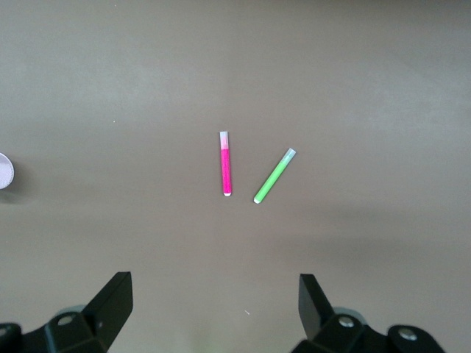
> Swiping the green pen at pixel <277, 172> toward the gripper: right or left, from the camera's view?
left
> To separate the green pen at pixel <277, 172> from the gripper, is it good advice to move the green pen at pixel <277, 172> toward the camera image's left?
no
